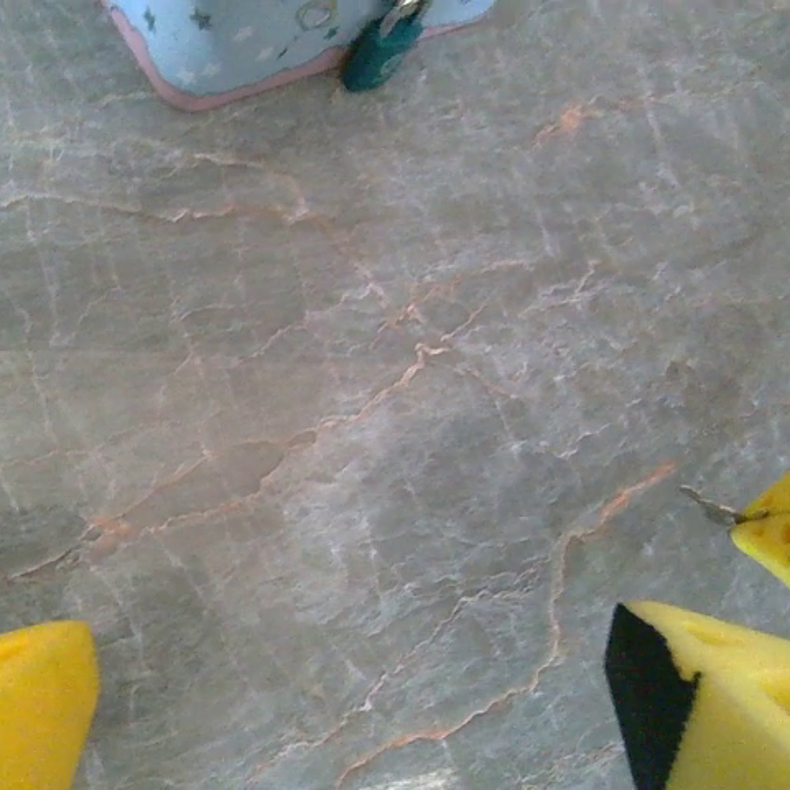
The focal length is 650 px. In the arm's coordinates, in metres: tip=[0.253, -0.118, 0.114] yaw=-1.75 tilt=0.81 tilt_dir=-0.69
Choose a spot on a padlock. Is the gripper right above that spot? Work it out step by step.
Padlock: pixel (379, 46)
Where the gripper would land: (183, 594)
Offset right in the image ≈ 0.054 m
Offset up in the image ≈ 0.188 m
Image right, in the arm's axes = (cos(yaw), sin(yaw)) = (cos(-1.75), sin(-1.75)) = (-0.178, -0.984)
Image up, in the arm's axes = (-sin(yaw), cos(yaw)) = (0.984, -0.178)
Move = offset right × image right + offset up × image up = 0.054 × (-0.178, -0.984) + 0.188 × (0.984, -0.178) = (0.175, -0.087) m
Target = tip + move = (0.253, -0.118) + (0.175, -0.087) = (0.428, -0.205) m
Distance to move = √(0.175² + (-0.087)²) = 0.195 m
Lined up (within 0.02 m)? 0.195 ≥ 0.02, so no
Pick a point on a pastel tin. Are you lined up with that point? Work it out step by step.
Pastel tin: pixel (234, 50)
Where the gripper would land: (183, 594)
Offset right in the image ≈ -0.001 m
Offset up in the image ≈ 0.160 m
Image right, in the arm's axes = (cos(yaw), sin(yaw)) = (cos(-1.75), sin(-1.75)) = (-0.178, -0.984)
Image up, in the arm's axes = (-sin(yaw), cos(yaw)) = (0.984, -0.178)
Move = offset right × image right + offset up × image up = -0.001 × (-0.178, -0.984) + 0.160 × (0.984, -0.178) = (0.158, -0.027) m
Target = tip + move = (0.253, -0.118) + (0.158, -0.027) = (0.411, -0.145) m
Distance to move = √(0.158² + (-0.027)²) = 0.160 m
Lined up (within 0.02 m)? 0.160 ≥ 0.02, so no
